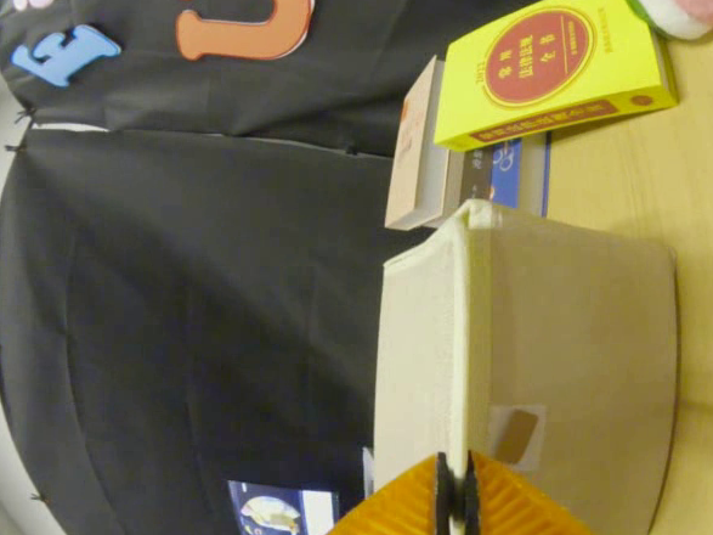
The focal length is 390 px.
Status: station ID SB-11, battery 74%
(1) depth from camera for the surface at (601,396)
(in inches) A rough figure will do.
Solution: About 6 inches
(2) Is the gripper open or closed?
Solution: The gripper looks nearly closed, with its fingers around a thin edge.
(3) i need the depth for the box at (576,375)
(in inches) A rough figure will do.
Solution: About 6 inches
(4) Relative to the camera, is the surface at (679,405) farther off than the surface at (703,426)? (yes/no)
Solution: Yes
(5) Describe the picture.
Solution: An orange gripper is at the edge of a beige fabric bin on a light wooden table, with a yellow book and other books nearby and black cloth behind.
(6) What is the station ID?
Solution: The station ID is SB-11.
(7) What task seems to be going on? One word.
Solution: Grasping
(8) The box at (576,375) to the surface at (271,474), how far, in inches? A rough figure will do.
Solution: About 41 inches
